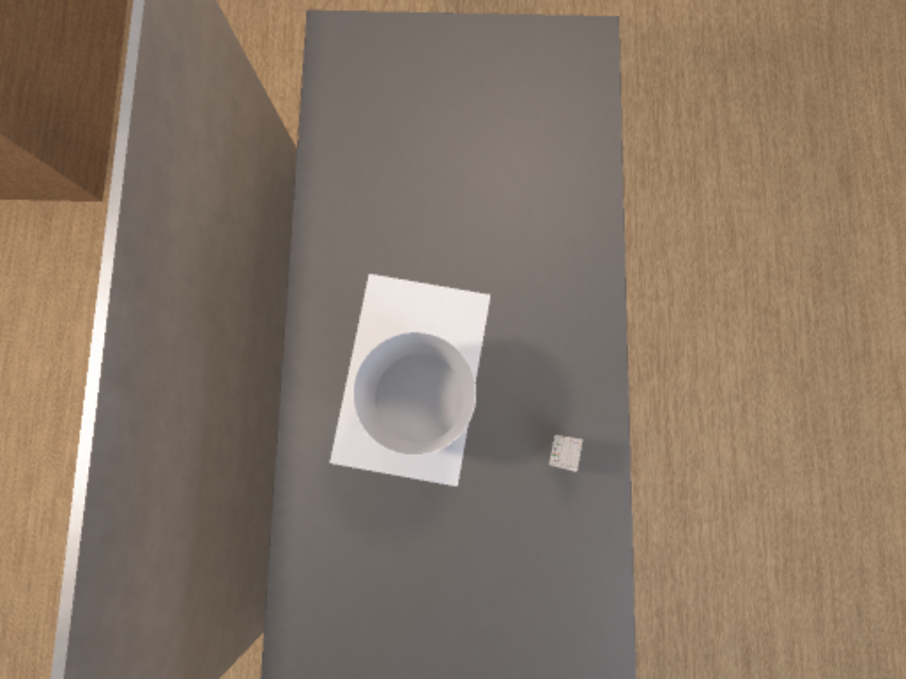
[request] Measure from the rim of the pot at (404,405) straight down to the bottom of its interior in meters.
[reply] 0.156 m.
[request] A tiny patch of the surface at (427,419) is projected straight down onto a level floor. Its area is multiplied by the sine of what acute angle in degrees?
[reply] 90 deg.
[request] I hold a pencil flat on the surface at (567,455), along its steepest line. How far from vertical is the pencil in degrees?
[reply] 27 deg.
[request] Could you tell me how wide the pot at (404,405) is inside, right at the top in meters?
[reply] 0.227 m.
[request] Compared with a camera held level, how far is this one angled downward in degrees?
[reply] 81 deg.
